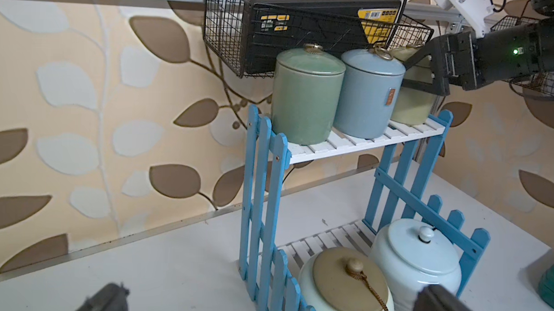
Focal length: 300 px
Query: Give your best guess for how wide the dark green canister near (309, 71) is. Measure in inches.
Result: approximately 2.9 in
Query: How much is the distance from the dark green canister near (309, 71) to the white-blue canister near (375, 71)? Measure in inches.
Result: approximately 3.5 in
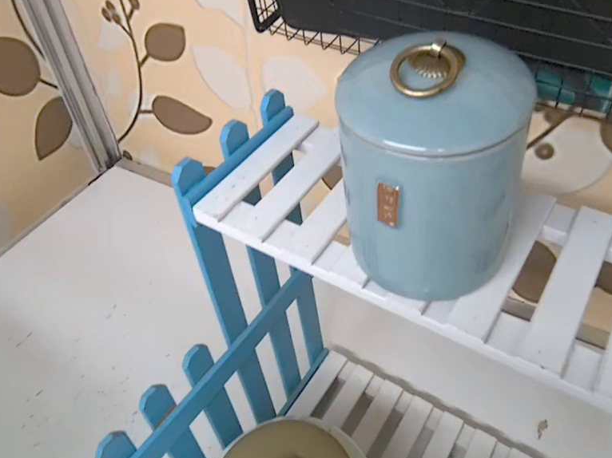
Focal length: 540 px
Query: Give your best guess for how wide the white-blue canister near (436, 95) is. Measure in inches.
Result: approximately 2.8 in
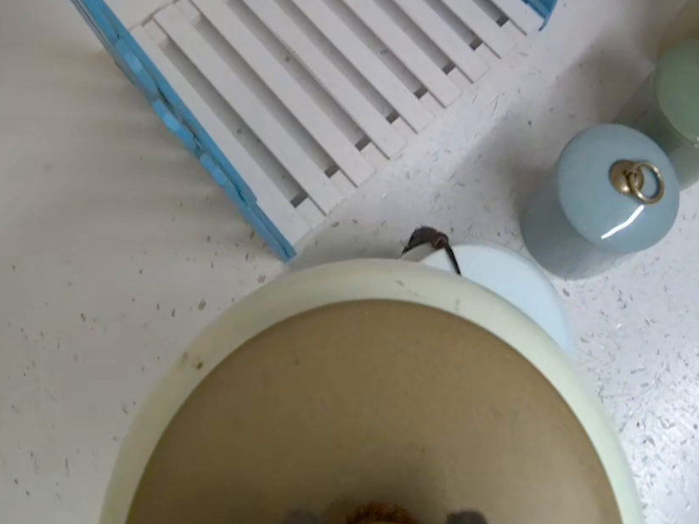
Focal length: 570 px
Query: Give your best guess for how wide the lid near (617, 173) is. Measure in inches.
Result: approximately 3.1 in
